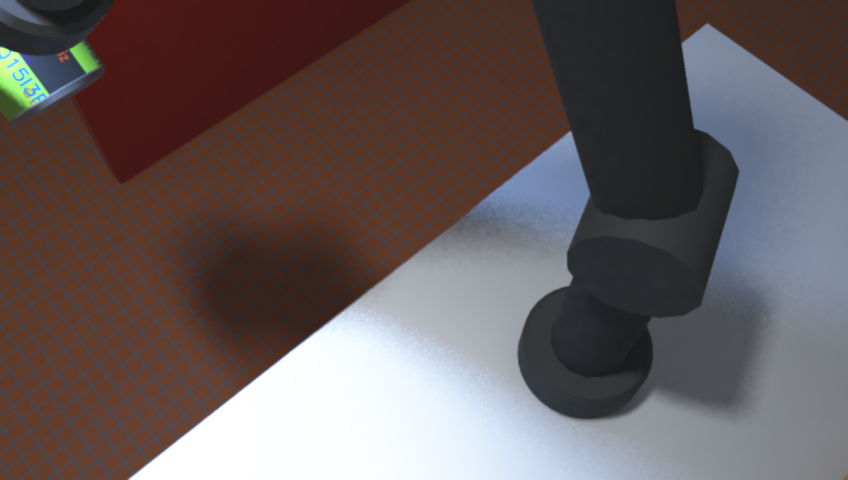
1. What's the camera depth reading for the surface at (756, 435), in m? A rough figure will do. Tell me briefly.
About 0.6 m from the camera.
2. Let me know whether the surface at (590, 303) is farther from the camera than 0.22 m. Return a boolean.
true
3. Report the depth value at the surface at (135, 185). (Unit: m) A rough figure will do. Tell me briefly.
About 1.5 m.
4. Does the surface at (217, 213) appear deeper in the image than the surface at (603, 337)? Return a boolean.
true
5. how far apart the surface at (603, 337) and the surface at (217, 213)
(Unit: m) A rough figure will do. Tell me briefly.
Estimated: 1.1 m.
